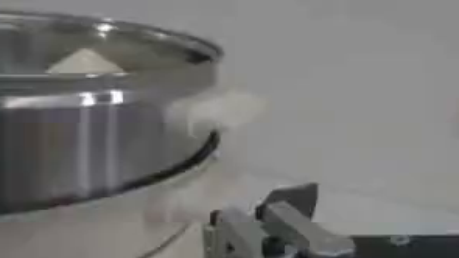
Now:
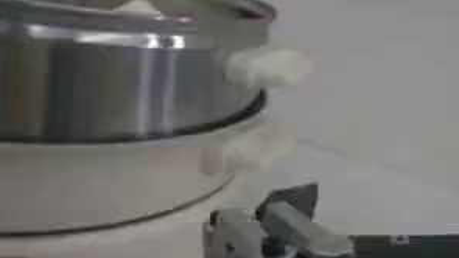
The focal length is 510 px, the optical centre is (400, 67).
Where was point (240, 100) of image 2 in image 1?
[188, 146]
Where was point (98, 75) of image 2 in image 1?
[30, 140]
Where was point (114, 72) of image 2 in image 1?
[48, 136]
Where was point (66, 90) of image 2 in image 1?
out of view
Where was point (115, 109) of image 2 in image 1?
[52, 173]
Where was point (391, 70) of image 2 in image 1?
[360, 95]
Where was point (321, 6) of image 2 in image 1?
[286, 36]
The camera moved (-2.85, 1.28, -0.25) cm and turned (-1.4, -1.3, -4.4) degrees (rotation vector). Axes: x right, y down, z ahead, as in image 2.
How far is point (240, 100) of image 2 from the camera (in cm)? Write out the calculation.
Same point in image 1: (188, 146)
Lens distortion: small
Without the rotation = (188, 146) rotated by (1.4, 1.3, 4.4) degrees = (197, 117)
Disparity in x = 197 - 240 = -43 px
Pixels from centre = 197 - 400 = -203 px
Depth = (focal length * move right - pixels from centre * move ahead) / disparity = (510 * (-2.85) - (-203) * (-0.25)) / (-43) = (-1453.5 - 50.75) / (-43) = -1504.25 / (-43) = 35.0 cm
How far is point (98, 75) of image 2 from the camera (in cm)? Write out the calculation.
Same point in image 1: (30, 140)
Lens distortion: too large to triangulate
Estimated depth ≈ 27.3 cm
